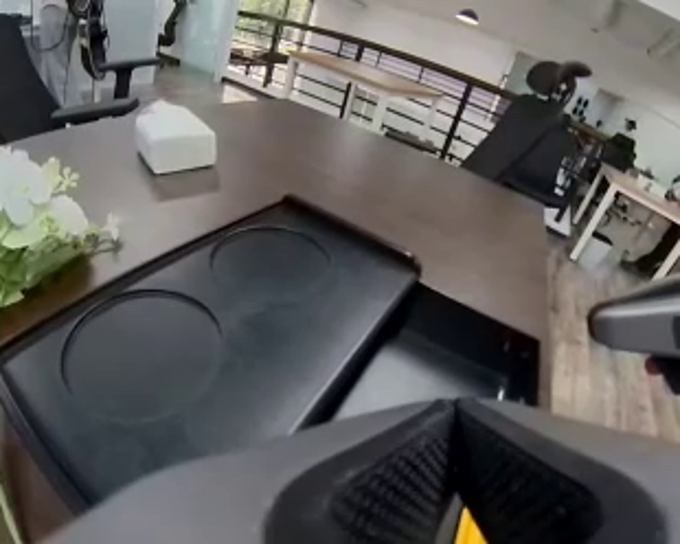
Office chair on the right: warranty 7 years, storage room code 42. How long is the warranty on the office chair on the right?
The warranty on that office chair is 7 years.
How much farther off is pixel column 198, row 77 than the white box located at column 174, row 137 in cm?
347.0 cm
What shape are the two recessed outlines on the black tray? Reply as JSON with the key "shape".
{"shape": "circle"}
how far the container located at column 207, row 343 from the white box located at column 174, row 137
Answer in cm.
36.1 cm
Report the depth value at the container located at column 207, row 343. Answer in cm.
17.5 cm
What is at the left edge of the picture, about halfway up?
It is a bunch of white flowers with green leaves.
how far is it pixel column 676, row 150 to pixel column 549, row 117
Answer in cm.
447.1 cm
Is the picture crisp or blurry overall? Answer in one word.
Blurry
